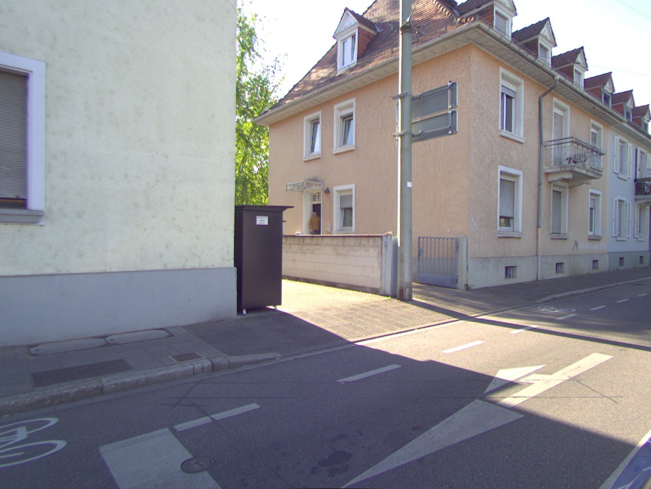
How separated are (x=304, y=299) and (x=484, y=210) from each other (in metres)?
6.81

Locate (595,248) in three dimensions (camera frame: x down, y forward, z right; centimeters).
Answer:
(17, 1862, 1262)

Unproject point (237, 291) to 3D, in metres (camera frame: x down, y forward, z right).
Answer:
(0.82, 7.48, -1.61)

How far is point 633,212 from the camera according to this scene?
2219cm

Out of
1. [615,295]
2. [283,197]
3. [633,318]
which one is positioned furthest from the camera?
[283,197]

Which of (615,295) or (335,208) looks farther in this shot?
(335,208)

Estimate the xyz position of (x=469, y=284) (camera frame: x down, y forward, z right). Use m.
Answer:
(1.14, 11.87, 4.26)

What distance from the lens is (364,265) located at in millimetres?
10611

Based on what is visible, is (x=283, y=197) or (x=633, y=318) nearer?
(x=633, y=318)

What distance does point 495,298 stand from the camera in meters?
10.4

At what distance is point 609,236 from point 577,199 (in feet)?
14.9

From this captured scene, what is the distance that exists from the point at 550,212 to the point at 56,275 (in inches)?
626

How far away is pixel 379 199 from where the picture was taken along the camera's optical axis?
14923mm

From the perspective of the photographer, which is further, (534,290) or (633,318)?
(534,290)

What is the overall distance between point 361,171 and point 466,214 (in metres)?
4.88

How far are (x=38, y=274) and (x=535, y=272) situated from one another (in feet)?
48.3

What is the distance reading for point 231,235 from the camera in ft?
23.7

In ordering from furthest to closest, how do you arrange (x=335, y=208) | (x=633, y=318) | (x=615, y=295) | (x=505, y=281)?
(x=335, y=208) > (x=505, y=281) > (x=615, y=295) > (x=633, y=318)

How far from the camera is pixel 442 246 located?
12.8 metres

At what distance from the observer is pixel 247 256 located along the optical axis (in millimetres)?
7489

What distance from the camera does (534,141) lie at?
47.5 feet

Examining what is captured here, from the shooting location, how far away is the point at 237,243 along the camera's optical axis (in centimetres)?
753

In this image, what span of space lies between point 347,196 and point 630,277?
12.0 m
